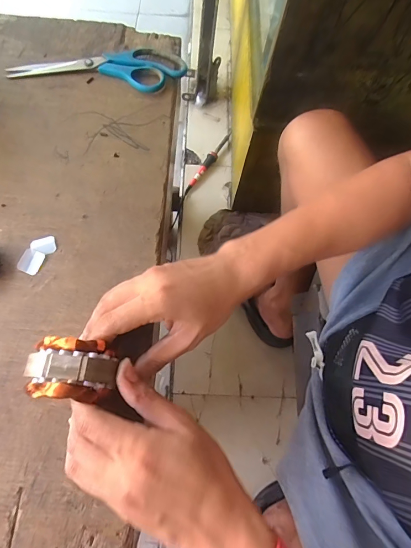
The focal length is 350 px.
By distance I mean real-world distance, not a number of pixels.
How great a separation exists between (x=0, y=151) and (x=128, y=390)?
1.047 ft

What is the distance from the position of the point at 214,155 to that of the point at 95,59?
56.3 centimetres

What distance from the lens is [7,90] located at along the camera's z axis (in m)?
0.417

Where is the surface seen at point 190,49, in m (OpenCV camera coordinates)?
(-0.058, -0.814, 1.160)

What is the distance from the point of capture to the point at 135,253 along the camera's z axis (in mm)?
364

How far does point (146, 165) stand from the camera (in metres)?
0.402

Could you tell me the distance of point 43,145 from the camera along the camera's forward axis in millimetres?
400

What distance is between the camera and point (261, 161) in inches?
28.43

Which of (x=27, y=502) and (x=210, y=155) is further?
(x=210, y=155)

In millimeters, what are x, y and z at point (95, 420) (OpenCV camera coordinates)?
(-78, 98, 254)

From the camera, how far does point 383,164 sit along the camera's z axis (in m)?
0.368

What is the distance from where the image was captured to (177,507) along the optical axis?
25.1cm

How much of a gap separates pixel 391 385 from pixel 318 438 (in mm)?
154

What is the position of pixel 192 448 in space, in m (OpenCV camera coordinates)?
(-0.010, 0.119, 0.264)

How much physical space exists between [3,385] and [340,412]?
0.359 m

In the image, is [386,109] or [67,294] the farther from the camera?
[386,109]

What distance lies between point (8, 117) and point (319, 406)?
1.737 ft

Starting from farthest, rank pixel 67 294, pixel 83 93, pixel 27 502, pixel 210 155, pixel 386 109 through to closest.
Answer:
1. pixel 210 155
2. pixel 386 109
3. pixel 83 93
4. pixel 67 294
5. pixel 27 502

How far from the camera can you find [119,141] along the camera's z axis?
0.408m

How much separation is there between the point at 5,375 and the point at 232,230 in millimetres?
662

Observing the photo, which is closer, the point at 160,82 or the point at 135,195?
the point at 135,195

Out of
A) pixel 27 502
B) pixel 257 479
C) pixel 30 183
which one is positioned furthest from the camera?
pixel 257 479

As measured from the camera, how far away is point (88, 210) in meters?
0.375
